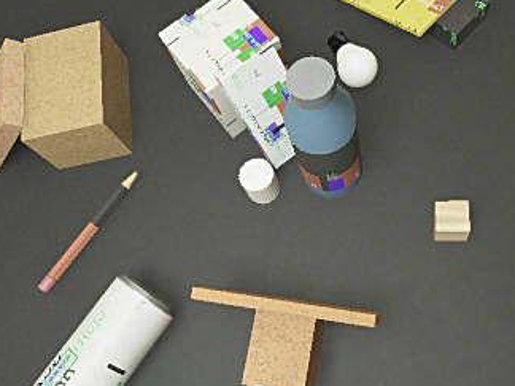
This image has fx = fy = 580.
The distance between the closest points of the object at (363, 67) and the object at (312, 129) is 48 millimeters.
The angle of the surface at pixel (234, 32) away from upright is 90°.
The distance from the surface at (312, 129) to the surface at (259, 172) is 97 millimeters.
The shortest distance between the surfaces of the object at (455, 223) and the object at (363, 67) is 121 millimeters.
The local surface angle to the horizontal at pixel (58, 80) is 0°.
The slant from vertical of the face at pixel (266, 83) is 26°.
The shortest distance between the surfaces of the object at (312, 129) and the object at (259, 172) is 21 millimeters.
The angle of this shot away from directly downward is 25°.
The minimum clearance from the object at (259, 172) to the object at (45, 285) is 99 millimeters.
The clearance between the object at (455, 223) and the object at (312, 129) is 64 millimeters.
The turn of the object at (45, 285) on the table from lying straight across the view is 53°.
